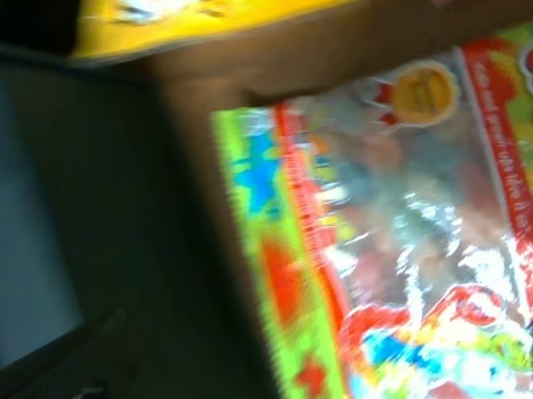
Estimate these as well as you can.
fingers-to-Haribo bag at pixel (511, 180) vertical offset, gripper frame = Up: 16 mm.
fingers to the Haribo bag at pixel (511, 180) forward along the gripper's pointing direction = 54 mm.
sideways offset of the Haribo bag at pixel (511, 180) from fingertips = Right: 59 mm.
